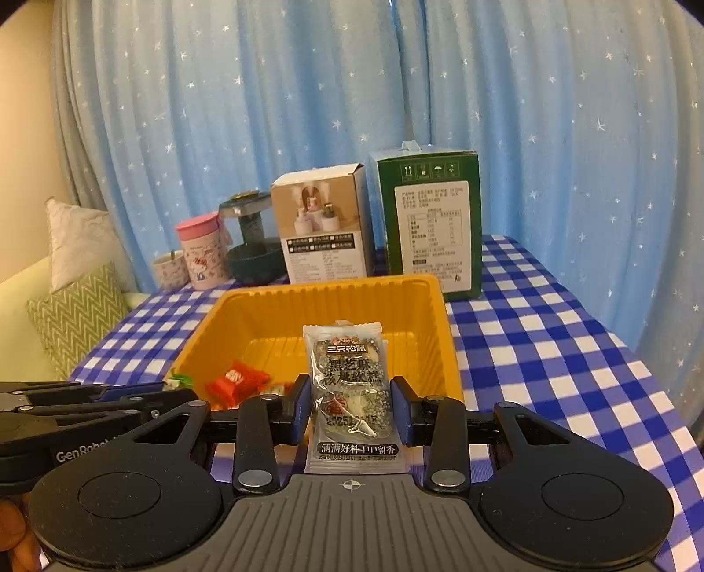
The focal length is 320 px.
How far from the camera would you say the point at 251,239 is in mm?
587

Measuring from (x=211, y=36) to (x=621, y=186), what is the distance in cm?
108.3

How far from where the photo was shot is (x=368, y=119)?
57.4cm

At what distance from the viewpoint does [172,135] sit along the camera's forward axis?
0.81 metres

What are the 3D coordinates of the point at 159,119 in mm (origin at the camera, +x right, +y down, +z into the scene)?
(-600, -582, 790)

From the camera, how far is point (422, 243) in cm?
40.8

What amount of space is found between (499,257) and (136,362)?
0.63 metres

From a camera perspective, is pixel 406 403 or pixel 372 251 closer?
pixel 406 403

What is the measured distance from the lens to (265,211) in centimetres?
56.9

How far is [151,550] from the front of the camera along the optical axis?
33mm

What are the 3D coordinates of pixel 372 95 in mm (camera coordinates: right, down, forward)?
(42, -408, 551)

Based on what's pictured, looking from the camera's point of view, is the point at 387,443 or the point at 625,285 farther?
the point at 625,285

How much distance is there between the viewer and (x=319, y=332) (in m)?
0.15

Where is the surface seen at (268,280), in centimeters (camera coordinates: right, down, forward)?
(-15.1, -4.5, 59.6)

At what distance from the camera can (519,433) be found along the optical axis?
0.07m

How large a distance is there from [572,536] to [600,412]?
0.29m

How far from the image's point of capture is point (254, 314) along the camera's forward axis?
0.41 meters

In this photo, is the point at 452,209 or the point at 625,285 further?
the point at 625,285

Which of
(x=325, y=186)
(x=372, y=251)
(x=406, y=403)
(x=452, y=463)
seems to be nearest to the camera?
(x=452, y=463)

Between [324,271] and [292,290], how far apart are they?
145mm

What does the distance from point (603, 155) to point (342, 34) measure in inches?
23.62

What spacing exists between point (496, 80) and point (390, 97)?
23.4 centimetres

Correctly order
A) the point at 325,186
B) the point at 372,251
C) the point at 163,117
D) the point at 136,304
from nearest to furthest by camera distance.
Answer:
the point at 325,186 → the point at 372,251 → the point at 163,117 → the point at 136,304
